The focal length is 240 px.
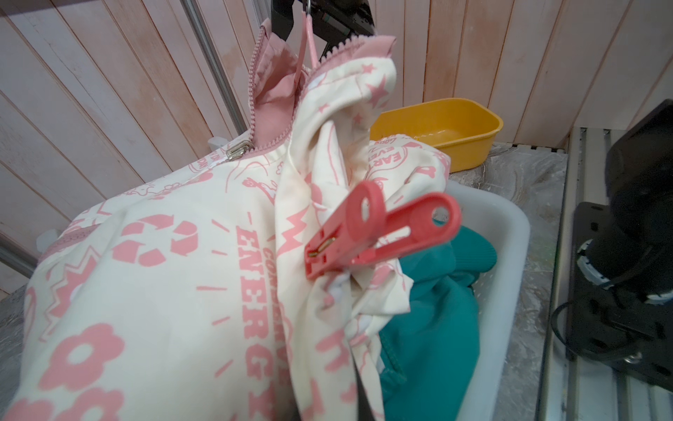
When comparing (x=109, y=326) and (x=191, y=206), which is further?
(x=191, y=206)

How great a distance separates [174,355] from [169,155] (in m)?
0.643

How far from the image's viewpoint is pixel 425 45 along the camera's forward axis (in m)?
0.500

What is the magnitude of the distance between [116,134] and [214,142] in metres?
0.186

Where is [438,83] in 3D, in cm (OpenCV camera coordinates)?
(24.1, -27.5, 52.5)

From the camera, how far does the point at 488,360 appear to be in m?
0.126

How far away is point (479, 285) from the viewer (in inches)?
7.13

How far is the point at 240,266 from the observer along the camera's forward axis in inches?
3.78

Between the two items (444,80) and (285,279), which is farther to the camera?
(444,80)

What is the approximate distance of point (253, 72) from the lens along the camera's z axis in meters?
0.195

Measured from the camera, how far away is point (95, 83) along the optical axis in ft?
1.488

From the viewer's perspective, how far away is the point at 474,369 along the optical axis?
0.123m

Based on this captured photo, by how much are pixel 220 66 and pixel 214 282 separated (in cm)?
44.2

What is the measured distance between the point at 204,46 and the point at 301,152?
1.352 ft

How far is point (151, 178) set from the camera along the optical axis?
0.561 meters

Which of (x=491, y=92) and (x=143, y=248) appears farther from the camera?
(x=491, y=92)

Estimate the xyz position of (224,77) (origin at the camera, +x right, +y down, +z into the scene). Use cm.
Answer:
(-18.9, -22.9, 41.7)
